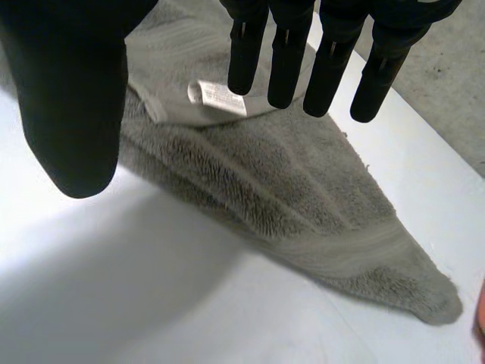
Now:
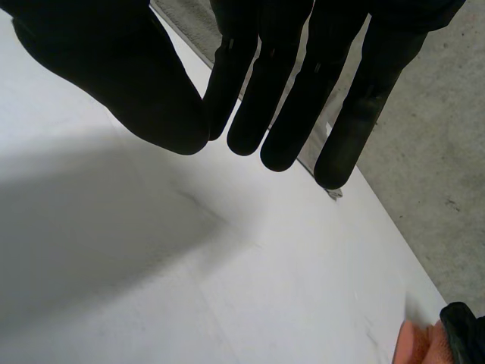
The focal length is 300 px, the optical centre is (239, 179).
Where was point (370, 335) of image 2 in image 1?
[450, 279]
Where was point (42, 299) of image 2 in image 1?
[194, 265]
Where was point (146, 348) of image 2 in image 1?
[263, 293]
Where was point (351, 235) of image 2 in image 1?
[422, 190]
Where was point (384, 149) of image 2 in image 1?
[452, 96]
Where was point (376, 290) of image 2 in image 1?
[455, 239]
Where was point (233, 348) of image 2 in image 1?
[324, 291]
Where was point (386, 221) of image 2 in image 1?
[464, 170]
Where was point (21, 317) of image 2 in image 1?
[187, 276]
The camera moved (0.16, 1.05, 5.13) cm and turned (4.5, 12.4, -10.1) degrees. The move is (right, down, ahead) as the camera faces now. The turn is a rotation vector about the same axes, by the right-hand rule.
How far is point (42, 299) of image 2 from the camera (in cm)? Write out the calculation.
In image 1: (194, 265)
Lens distortion: small
Corrected for the turn = (194, 265) rotated by (-4.5, -12.4, 10.1) degrees = (104, 281)
Shift in x = 104 − 42 = 62 px
Pixels from centre = 104 − 239 = -135 px
Depth = (focal length × move right − pixels from centre × move ahead) / shift = (300 × 0.16 − (-135) × 5.13) / 62 = (48 − (-692.55)) / 62 = 740.55 / 62 = 11.9 cm
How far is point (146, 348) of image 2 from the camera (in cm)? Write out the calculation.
In image 1: (263, 293)
Lens distortion: small
Corrected for the turn = (263, 293) rotated by (-4.5, -12.4, 10.1) degrees = (174, 319)
Shift in y = 319 − 348 = -29 px
Pixels from centre = 319 − 179 = 140 px
Depth = (focal length × move down − pixels from centre × move ahead) / shift = (300 × 1.05 − 140 × 5.13) / (-29) = (315 − 718.2) / (-29) = -403.2 / (-29) = 13.9 cm
